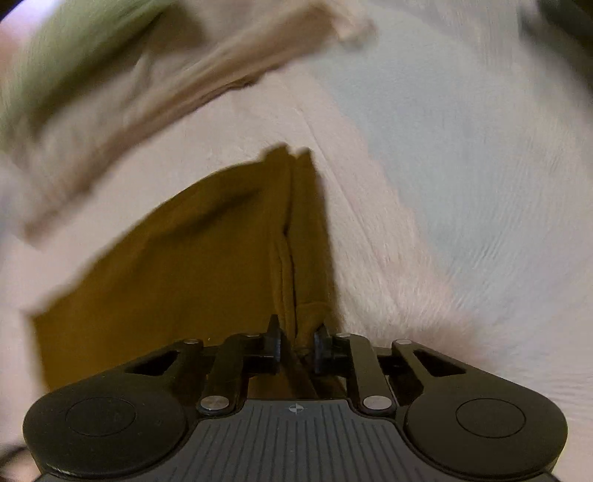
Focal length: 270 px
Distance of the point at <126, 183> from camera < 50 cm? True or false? True
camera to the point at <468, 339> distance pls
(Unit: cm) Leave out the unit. 14.4
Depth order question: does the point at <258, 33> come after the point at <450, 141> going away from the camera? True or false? True
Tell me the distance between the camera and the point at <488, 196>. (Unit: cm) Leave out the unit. 16.9
